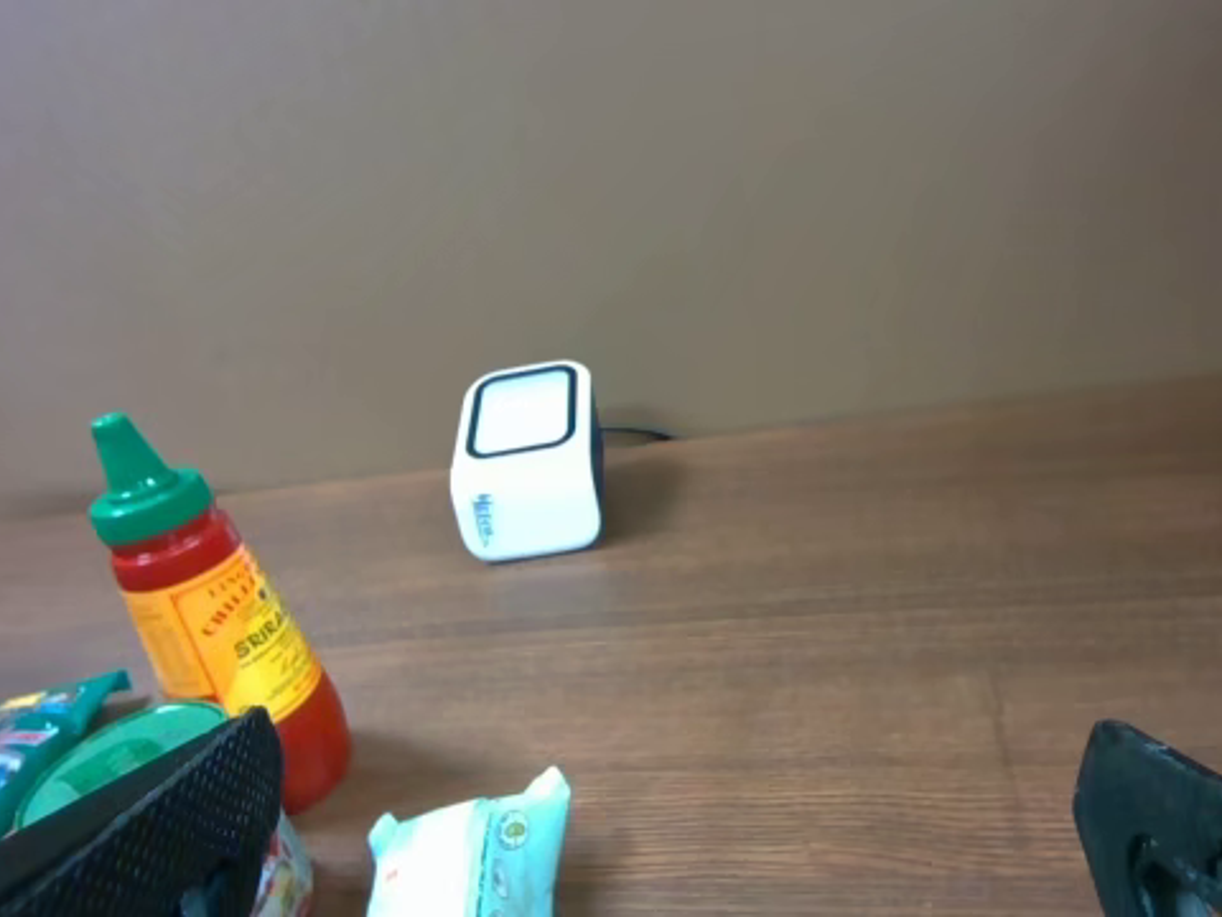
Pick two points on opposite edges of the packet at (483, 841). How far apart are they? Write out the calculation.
Physical size: about 6.9 cm
Endpoints: (370, 841), (561, 841)
Apparent size = 561 - 370 = 191 px
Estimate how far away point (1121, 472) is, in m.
0.483
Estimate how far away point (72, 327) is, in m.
0.659
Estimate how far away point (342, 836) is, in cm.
34.1
